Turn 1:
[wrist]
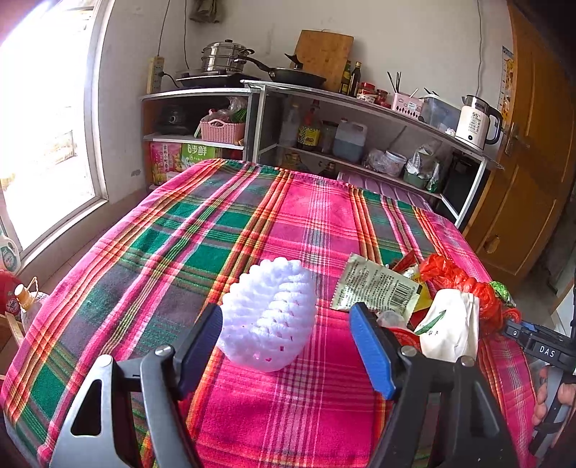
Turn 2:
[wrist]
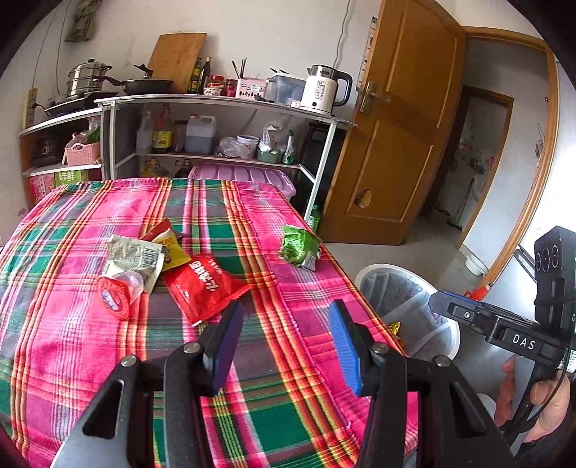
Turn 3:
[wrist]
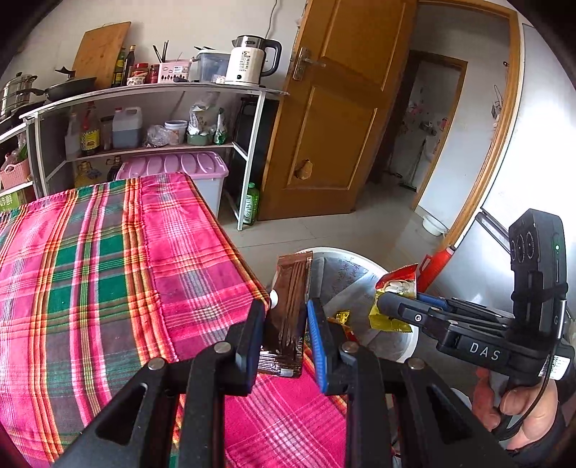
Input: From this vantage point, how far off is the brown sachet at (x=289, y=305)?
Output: Depth: 11.9 centimeters.
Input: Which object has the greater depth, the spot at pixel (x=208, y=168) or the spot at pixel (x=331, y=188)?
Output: The spot at pixel (x=331, y=188) is the more distant one.
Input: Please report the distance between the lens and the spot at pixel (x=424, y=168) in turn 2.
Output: 121.5 centimeters, roughly.
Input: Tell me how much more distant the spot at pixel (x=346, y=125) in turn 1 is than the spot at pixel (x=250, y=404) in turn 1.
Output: Close to 88.0 centimeters.
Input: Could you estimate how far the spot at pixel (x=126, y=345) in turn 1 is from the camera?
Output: That's 12.4 centimeters.
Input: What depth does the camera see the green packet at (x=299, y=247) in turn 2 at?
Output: Maybe 29.9 centimeters.
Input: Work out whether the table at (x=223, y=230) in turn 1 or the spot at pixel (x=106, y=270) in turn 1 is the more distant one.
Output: The table at (x=223, y=230) in turn 1 is the farther one.
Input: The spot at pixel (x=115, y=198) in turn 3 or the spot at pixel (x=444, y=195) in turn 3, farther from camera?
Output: The more distant is the spot at pixel (x=444, y=195) in turn 3.
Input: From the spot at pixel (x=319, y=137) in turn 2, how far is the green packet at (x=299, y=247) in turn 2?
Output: That's roughly 122.2 centimeters.
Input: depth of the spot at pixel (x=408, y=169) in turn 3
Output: I'd estimate 302.0 centimeters.
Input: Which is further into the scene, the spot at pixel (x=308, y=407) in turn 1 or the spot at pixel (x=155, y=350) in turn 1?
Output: It would be the spot at pixel (x=308, y=407) in turn 1.
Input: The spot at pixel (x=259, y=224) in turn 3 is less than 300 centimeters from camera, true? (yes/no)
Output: yes
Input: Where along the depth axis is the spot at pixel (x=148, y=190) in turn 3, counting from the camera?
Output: Roughly 33.8 centimeters from the viewpoint.
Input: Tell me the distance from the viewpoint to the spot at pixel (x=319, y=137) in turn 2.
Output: Somewhere near 127.7 centimeters.
